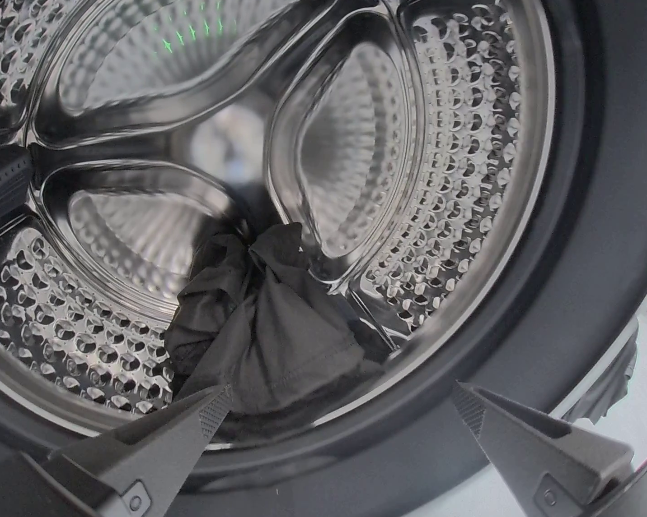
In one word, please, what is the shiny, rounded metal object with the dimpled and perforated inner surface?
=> Drum
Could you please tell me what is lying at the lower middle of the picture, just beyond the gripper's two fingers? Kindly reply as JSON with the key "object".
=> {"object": "crumpled dark cloth"}
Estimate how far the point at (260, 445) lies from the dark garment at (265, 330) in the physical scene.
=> 3.0 inches
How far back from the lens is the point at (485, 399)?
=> 2.6 inches
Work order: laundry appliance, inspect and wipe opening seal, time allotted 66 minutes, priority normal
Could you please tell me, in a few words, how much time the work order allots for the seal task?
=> 66 minutes
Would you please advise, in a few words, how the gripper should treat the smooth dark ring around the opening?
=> Avoid snagging or pulling it
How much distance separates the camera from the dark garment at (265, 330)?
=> 6.1 inches
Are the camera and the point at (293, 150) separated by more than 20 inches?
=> no
